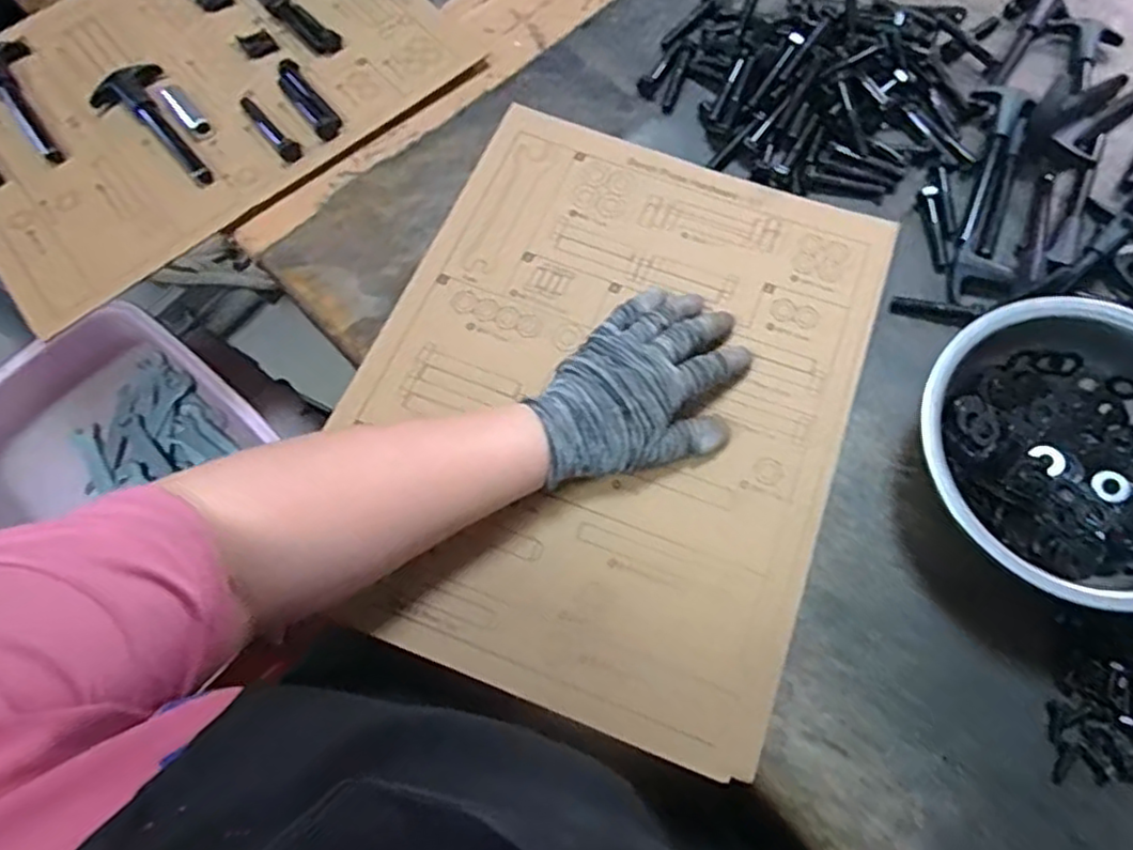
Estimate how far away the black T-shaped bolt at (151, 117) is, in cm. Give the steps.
Opposite edges: (94, 91), (214, 180)
True size ~ 11.3 cm
Apparent size = sqrt((214 - 94)**2 + (180 - 91)**2) = 149 px
Focal length ~ 710 px
Distance = focal length * true size / apparent size = 710 * 11.3 / 149 = 53.8 cm
